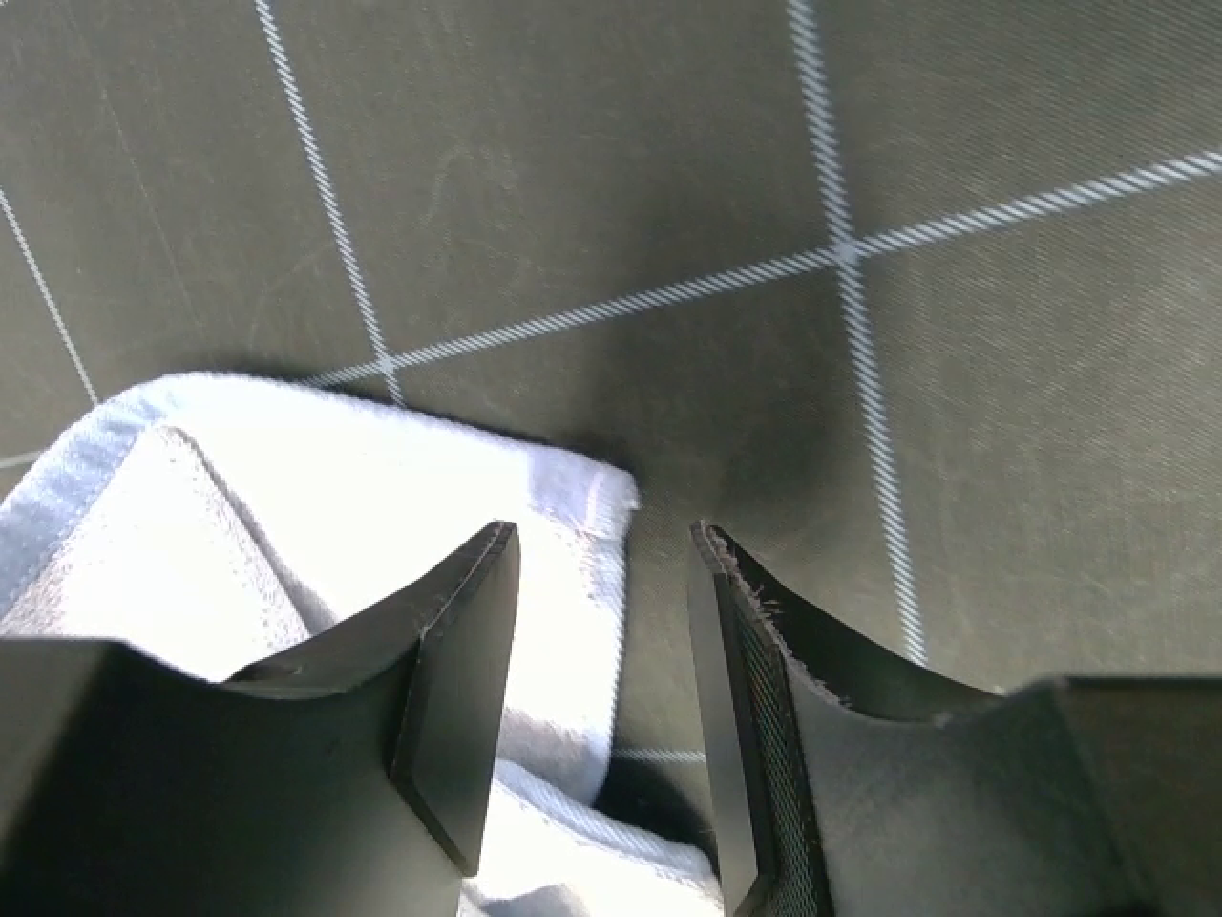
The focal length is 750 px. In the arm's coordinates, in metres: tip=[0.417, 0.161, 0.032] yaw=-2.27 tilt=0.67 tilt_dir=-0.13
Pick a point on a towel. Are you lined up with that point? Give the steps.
Towel: at (214, 516)
Where the gripper would land if lowered vertically: (625, 523)
Error right in the image ≈ -0.112 m
Error up in the image ≈ -0.013 m
Image right, in the arm's axes = (cos(yaw), sin(yaw)) = (cos(-2.27), sin(-2.27)) = (-0.644, -0.765)
Image up, in the arm's axes = (-sin(yaw), cos(yaw)) = (0.765, -0.644)
Move = error right × image right + error up × image up = -0.112 × (-0.644, -0.765) + (-0.013) × (0.765, -0.644) = (0.062, 0.094) m
Goal = tip + move = (0.417, 0.161) + (0.062, 0.094) = (0.479, 0.255) m
Distance to move = √(0.062² + 0.094²) = 0.113 m
Lined up (within 0.02 m)? 0.113 ≥ 0.02, so no
